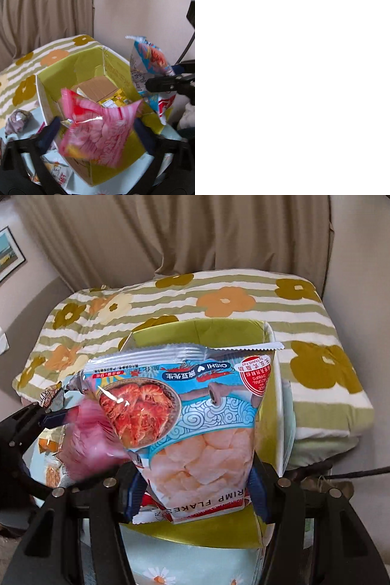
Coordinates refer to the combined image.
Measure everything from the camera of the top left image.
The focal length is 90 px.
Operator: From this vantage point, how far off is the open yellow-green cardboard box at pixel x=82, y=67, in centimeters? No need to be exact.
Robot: It's roughly 32 centimeters from the lens.
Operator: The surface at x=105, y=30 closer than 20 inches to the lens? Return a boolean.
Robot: false
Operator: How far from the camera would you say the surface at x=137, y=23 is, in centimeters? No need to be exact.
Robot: Close to 57 centimeters.
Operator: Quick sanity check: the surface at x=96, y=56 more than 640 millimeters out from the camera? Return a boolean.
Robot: false
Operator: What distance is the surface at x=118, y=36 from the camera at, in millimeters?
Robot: Close to 869 millimeters.
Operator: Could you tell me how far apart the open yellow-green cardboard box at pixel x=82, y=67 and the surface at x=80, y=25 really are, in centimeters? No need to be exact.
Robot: About 118 centimeters.
